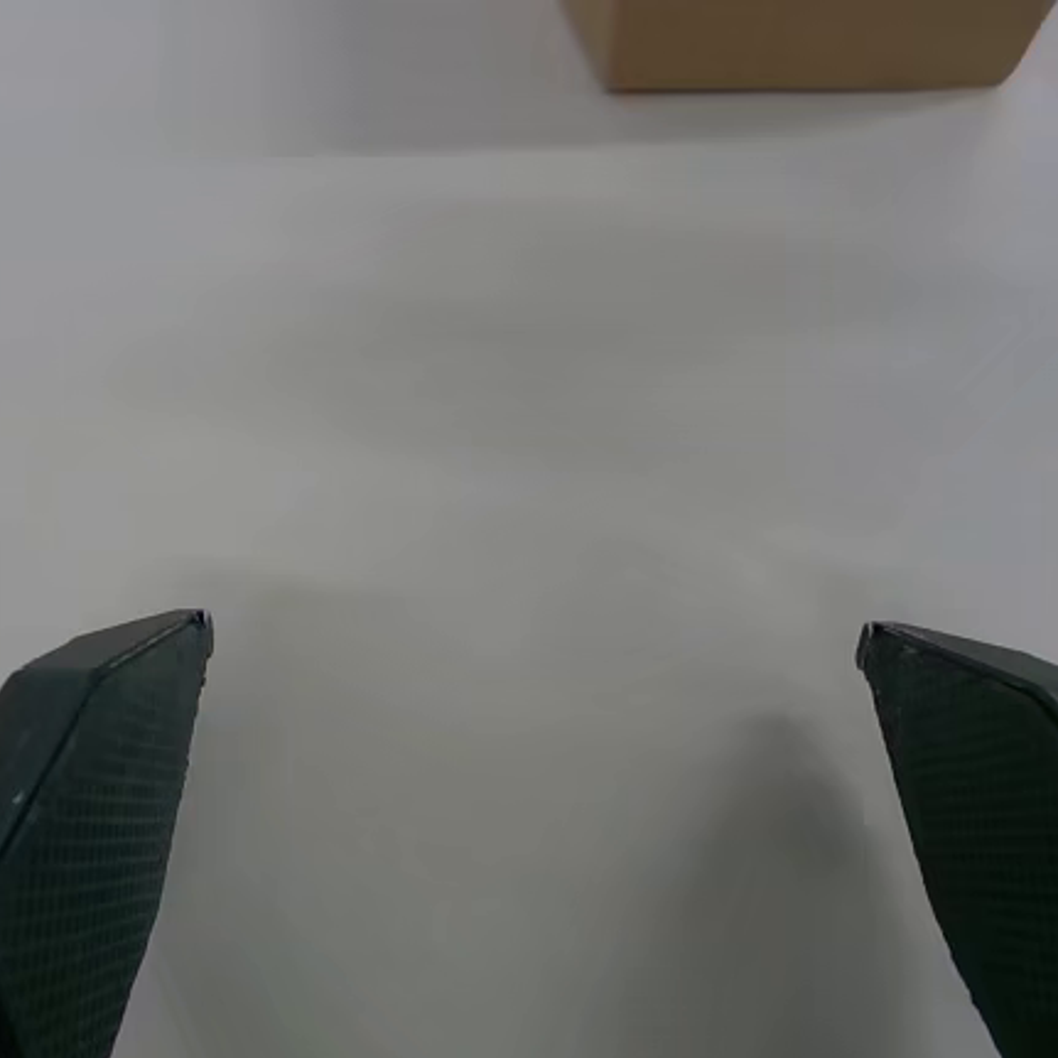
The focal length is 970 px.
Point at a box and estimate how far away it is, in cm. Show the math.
Pixel: (644, 42)
Opposite edges: (585, 45), (1027, 45)
Size in the image = 1027 − 585 = 442 px
Actual size ≈ 8.8 cm
Distance = focal length × actual size / size in the image = 970 × 8.8 / 442 = 19.3 cm
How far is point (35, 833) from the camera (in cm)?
6.1
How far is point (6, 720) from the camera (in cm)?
6.8
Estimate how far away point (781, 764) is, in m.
0.108
